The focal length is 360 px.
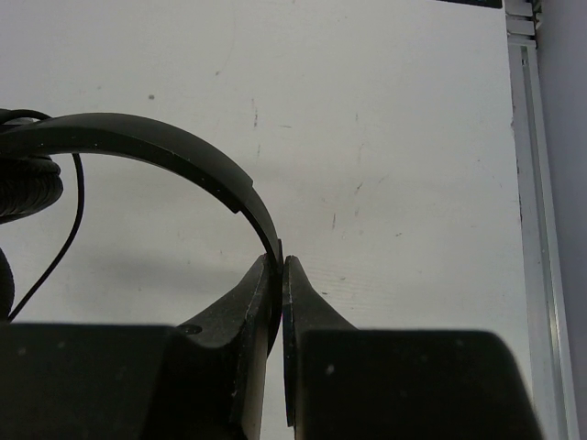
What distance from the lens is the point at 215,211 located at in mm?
343

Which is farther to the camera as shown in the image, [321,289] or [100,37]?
[100,37]

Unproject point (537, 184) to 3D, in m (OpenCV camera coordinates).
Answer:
(0.260, -0.044, 0.381)

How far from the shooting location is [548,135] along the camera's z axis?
40.9 centimetres

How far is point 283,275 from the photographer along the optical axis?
0.396 ft

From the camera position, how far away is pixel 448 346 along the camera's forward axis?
33 mm

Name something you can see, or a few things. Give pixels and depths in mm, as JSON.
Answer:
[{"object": "curved headband", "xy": [156, 147], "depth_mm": 105}]

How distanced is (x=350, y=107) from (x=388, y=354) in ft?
1.236

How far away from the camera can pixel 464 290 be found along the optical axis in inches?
13.13

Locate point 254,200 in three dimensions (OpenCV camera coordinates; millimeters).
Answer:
(-13, -9, 123)

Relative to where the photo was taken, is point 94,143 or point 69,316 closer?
point 94,143

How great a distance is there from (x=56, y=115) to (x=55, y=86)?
0.034m

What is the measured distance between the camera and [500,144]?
0.377 metres

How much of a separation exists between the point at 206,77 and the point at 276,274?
0.327m

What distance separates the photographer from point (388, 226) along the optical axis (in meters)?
0.347

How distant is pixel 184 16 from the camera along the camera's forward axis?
40.0cm

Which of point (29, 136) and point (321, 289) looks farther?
point (321, 289)

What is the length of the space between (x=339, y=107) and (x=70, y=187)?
280mm
